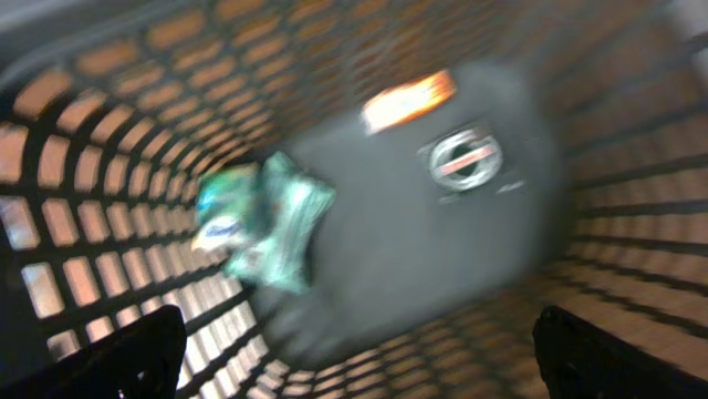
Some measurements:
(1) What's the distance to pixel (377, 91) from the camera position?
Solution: about 0.350 m
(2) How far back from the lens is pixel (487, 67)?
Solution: about 0.380 m
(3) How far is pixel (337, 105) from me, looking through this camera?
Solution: about 0.344 m
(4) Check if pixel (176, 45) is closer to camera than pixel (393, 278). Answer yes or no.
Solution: yes
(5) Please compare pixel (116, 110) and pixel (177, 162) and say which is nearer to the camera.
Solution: pixel (116, 110)
